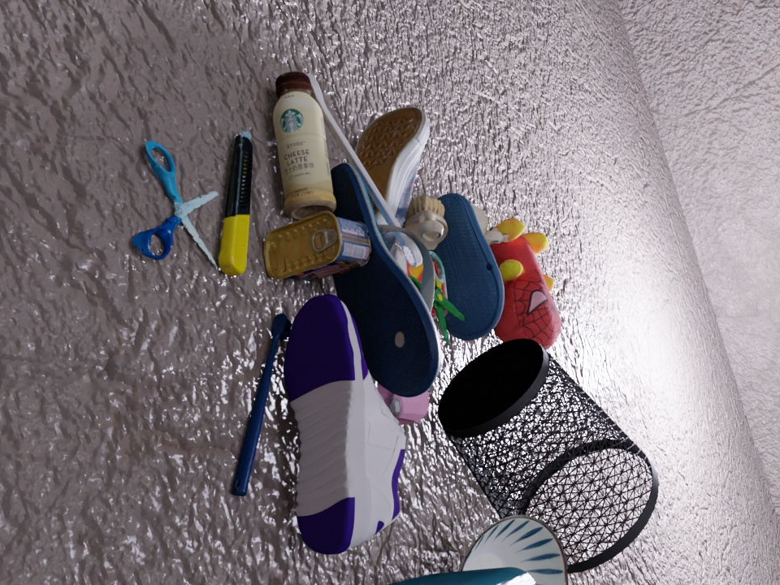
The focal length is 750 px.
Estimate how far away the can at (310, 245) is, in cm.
77.4
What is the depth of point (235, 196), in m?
0.743
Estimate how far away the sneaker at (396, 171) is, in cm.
96.1
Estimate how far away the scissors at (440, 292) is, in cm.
97.0
